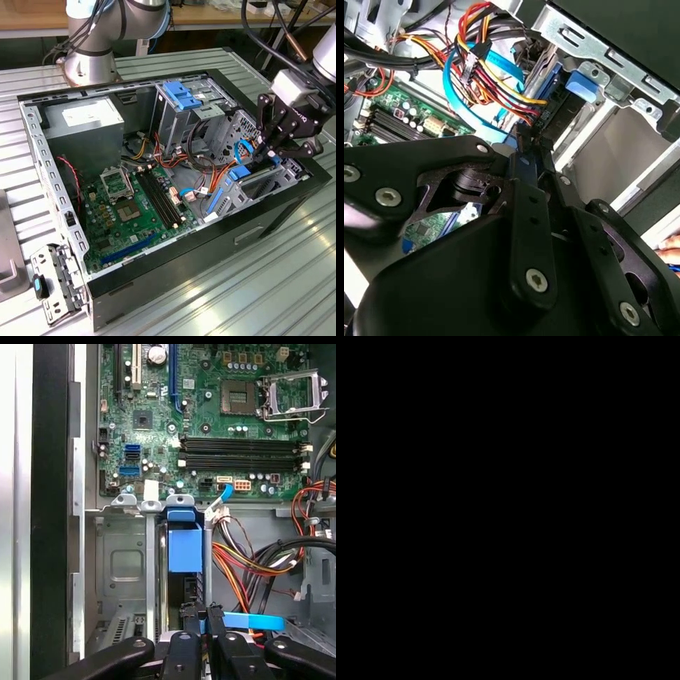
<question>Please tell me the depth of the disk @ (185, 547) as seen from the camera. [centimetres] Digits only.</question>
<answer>17.3</answer>
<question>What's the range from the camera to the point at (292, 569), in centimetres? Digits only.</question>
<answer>32.7</answer>
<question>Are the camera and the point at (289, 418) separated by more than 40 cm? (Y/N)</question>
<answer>N.</answer>
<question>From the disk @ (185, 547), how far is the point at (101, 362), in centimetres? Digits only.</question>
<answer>25.7</answer>
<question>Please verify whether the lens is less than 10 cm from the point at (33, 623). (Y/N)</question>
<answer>N.</answer>
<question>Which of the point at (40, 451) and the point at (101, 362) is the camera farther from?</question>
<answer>point at (101, 362)</answer>
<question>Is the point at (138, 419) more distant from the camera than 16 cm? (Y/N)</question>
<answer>Y.</answer>
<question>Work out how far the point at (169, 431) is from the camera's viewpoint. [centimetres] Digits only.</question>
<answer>31.8</answer>
